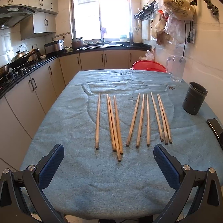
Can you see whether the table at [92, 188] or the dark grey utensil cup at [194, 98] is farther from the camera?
The dark grey utensil cup
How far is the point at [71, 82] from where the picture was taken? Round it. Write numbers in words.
Fifty-two centimetres
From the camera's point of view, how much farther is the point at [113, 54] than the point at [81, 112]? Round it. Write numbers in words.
One hundred six centimetres
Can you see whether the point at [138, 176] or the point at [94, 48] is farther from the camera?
The point at [94, 48]
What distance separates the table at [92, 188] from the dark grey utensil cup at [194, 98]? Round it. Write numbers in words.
Thirty-nine centimetres
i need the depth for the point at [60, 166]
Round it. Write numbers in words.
Eighteen centimetres
